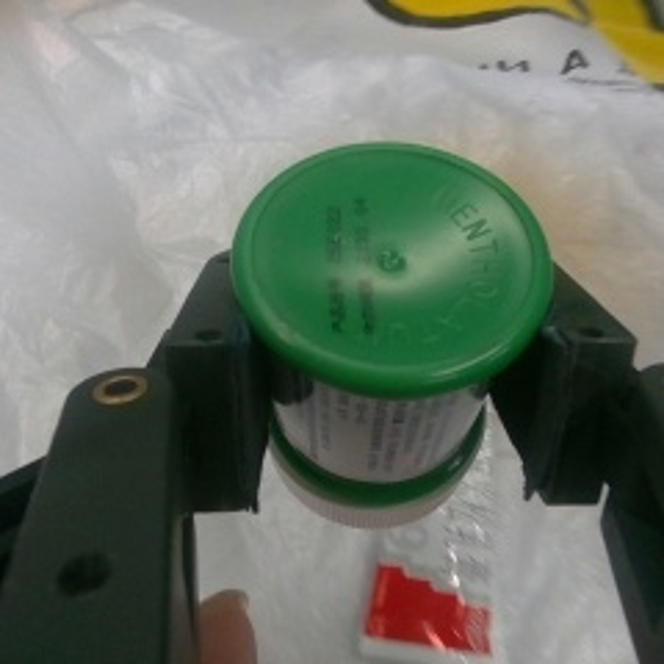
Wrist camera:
Input: If I'm looking through this camera, how far away is the green cap? In inches, please.
Output: About 2.7 inches.
Input: The green cap: how wide? In inches, please.
Output: About 1.5 inches.
